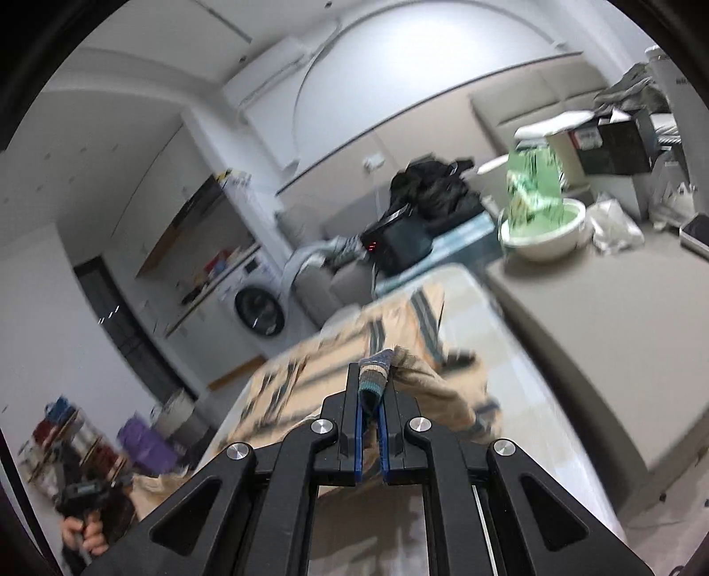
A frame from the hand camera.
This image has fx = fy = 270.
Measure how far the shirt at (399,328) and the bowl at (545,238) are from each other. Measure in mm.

roughly 318 mm

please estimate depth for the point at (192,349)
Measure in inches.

roughly 105.4 in

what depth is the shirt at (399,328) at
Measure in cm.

roughly 51.9 cm

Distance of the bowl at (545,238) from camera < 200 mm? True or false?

false

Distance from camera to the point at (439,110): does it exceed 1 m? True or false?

true

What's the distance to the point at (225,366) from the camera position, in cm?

roughly 273.2 cm

